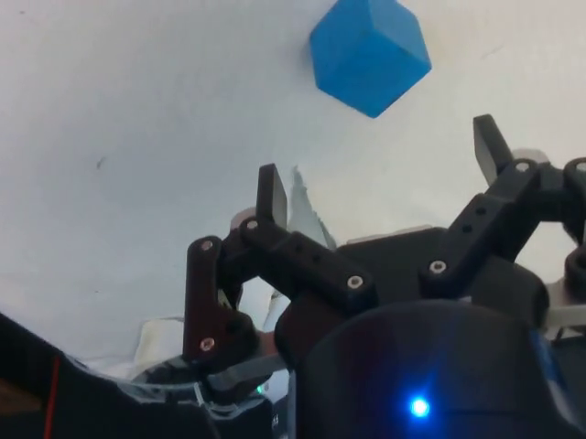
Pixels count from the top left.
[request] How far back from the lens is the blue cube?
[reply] around 12.1 inches
